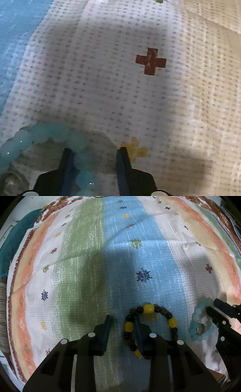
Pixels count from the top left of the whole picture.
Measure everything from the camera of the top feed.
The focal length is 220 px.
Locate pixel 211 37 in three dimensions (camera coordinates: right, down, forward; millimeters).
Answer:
(73, -48, 160)

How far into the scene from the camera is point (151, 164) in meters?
0.12

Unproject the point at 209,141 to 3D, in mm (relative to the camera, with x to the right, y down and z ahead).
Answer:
(57, 27, 131)

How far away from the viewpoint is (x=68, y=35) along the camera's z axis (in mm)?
146

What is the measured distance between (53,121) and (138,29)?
86mm

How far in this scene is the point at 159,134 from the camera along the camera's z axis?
0.421ft

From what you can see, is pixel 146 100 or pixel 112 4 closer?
pixel 146 100

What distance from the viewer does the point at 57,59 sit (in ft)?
0.45

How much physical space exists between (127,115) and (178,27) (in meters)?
0.08

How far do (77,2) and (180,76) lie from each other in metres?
0.10

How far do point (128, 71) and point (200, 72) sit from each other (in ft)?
0.17

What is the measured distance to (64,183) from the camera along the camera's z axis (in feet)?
0.28

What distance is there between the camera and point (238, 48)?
6.40 inches

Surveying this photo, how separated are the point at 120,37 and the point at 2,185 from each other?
0.12 meters

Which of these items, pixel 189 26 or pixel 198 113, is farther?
pixel 189 26

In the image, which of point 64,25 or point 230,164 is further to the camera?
point 64,25

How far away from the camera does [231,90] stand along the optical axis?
0.481 ft

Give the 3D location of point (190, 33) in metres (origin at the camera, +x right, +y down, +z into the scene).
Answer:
(0.054, -0.049, 0.157)

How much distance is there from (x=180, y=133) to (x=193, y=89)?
3.2 centimetres

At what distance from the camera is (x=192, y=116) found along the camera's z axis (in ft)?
0.44

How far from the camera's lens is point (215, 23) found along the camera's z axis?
168mm
